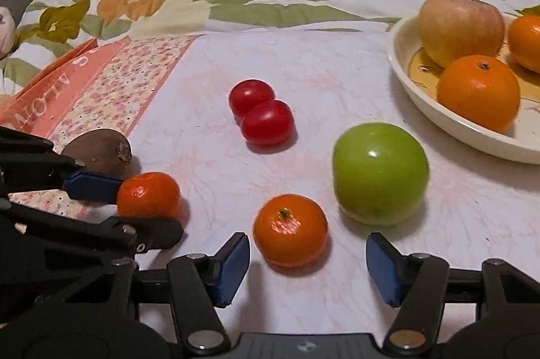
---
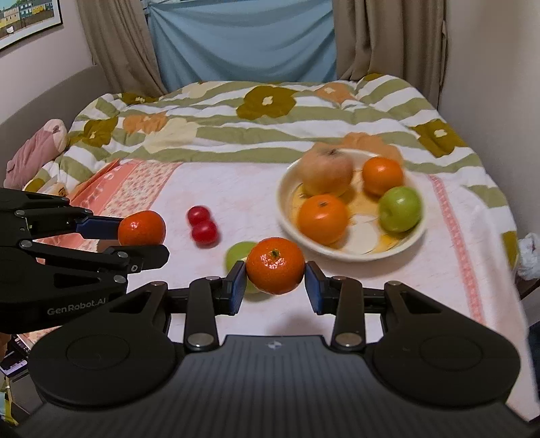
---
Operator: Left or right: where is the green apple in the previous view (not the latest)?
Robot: Right.
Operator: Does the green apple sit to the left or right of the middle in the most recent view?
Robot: Right.
